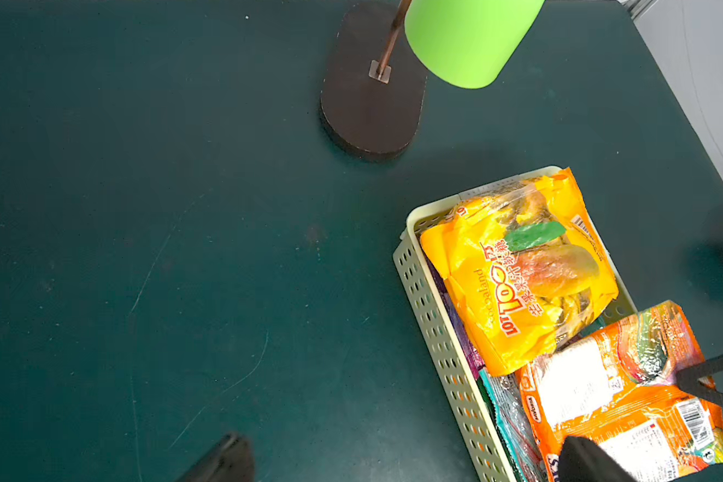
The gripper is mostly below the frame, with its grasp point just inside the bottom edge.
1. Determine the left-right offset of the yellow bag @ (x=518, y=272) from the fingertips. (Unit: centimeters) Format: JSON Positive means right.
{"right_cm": 9.6}
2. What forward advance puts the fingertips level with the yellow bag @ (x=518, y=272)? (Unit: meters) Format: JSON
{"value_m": 0.210}
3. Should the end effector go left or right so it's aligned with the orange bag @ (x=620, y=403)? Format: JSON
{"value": "right"}
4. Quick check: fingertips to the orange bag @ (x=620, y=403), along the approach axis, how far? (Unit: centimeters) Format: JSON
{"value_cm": 15.9}
